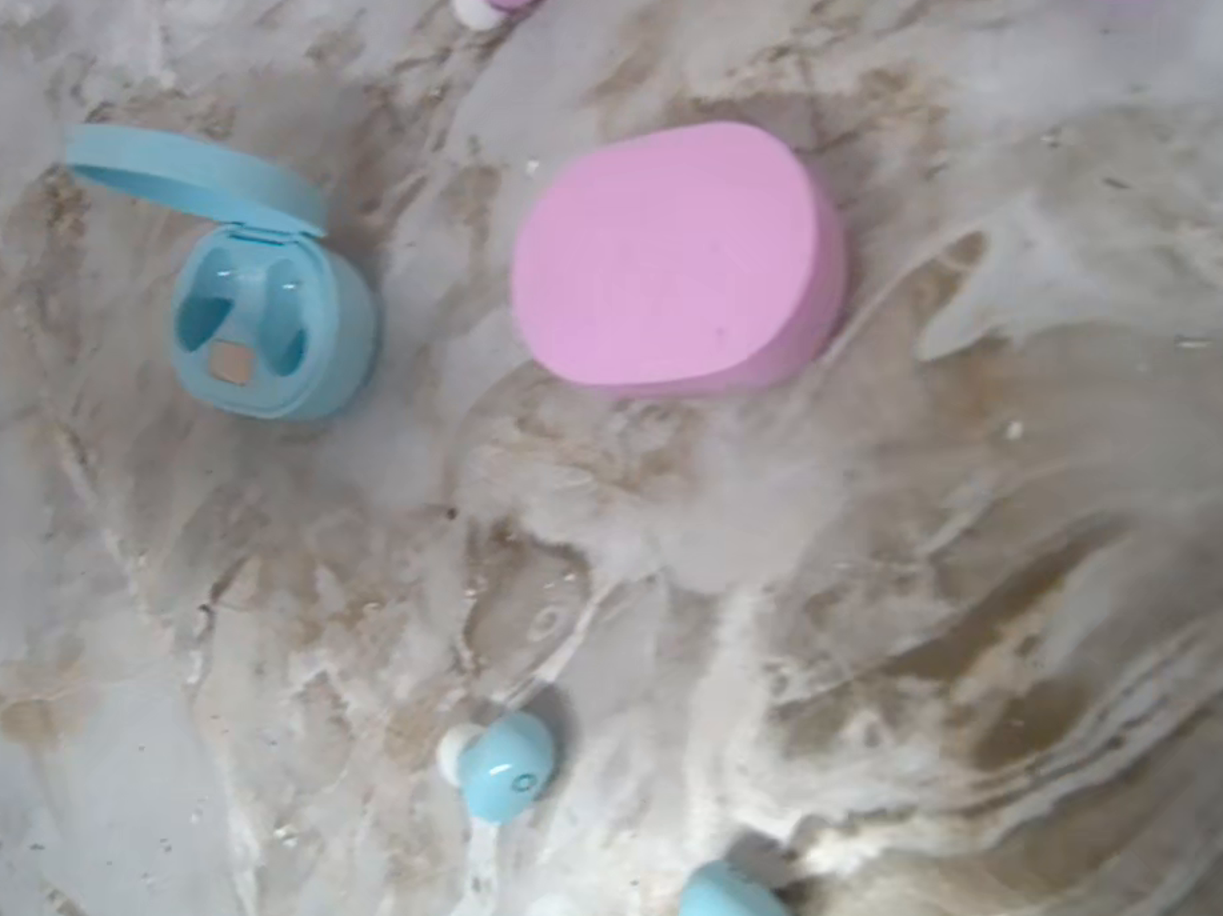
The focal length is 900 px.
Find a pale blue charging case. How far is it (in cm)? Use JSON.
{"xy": [276, 315], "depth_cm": 20.7}
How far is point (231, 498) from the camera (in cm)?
23.4
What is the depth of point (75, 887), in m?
0.26
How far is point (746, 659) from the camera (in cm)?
16.6
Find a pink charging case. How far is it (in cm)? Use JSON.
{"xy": [676, 255], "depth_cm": 14.6}
